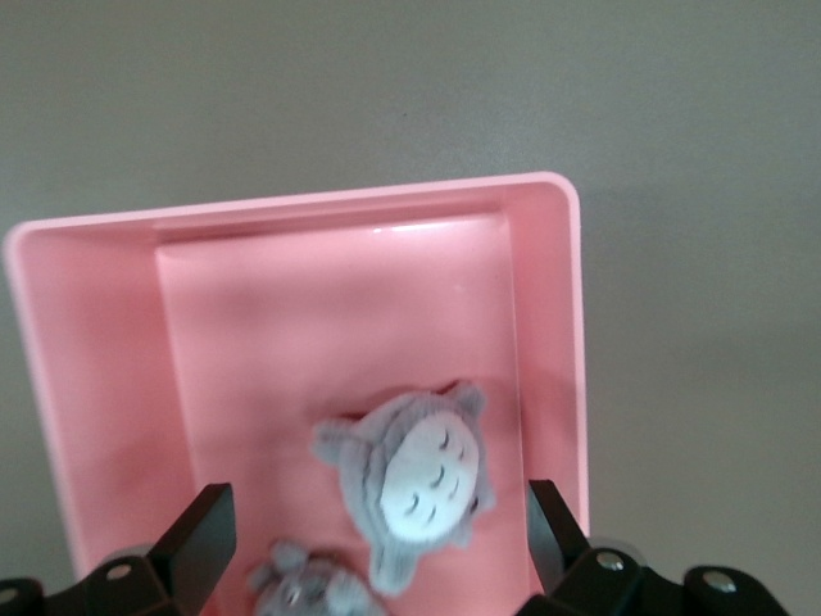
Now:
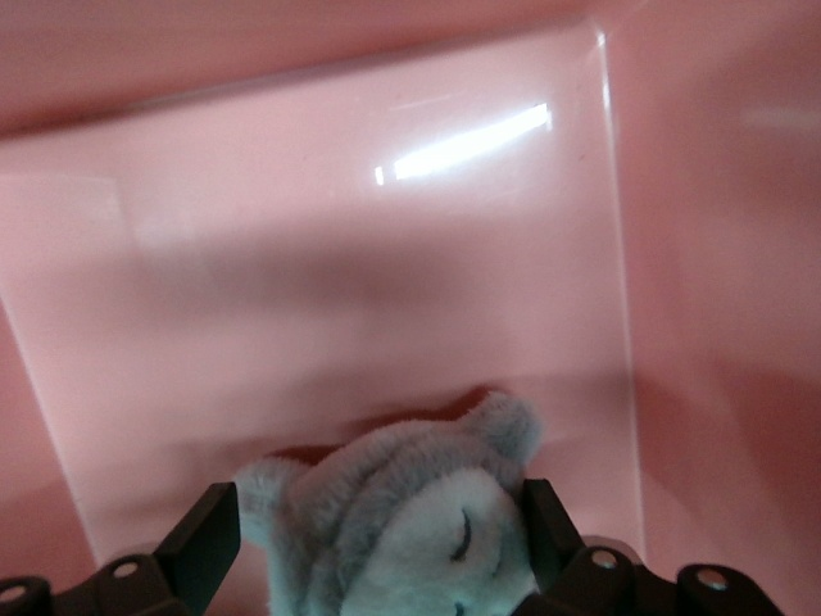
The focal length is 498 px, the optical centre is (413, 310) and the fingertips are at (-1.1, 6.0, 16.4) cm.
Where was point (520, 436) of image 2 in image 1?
[474, 403]
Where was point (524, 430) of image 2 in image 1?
[476, 400]
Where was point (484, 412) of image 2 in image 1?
[456, 390]
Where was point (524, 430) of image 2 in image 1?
[476, 400]
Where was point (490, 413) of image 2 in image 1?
[460, 391]
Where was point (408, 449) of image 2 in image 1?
[419, 400]
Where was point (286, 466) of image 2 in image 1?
[345, 420]
